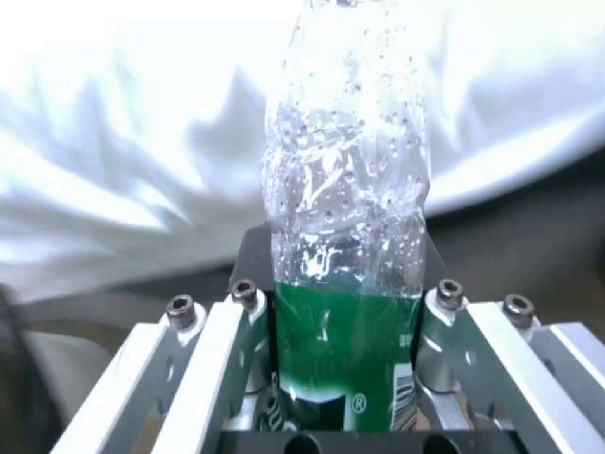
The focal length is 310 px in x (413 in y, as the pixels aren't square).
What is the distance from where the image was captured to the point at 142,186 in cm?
23.6

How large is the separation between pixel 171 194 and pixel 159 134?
35 mm

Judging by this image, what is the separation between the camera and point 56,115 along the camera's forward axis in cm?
21.9

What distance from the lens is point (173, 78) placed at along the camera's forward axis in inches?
8.57

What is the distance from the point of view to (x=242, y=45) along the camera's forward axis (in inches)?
8.27

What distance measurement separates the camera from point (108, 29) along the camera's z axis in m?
0.207

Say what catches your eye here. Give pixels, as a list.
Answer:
- clear plastic bottle (347, 253)

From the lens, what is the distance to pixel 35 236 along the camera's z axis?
0.792 feet

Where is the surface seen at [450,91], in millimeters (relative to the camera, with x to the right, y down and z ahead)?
(112, -77, 231)

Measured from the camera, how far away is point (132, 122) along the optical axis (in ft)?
0.736

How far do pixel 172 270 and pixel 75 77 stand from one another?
0.129 metres

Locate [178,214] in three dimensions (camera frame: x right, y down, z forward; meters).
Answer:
(-0.099, -0.007, 0.246)

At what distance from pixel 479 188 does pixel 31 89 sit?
34.5 centimetres

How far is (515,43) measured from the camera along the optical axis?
210 millimetres

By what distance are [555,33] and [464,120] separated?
0.066 m
